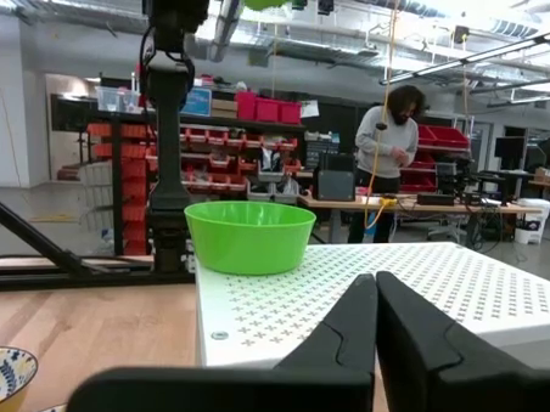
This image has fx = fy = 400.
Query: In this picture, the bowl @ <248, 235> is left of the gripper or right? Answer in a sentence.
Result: I'd say left.
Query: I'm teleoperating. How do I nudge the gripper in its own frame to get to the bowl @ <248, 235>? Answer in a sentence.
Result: It's 7.8 centimetres left, 6.5 centimetres down and 19.3 centimetres forward in the gripper's frame.
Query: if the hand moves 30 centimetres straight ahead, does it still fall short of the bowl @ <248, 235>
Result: No
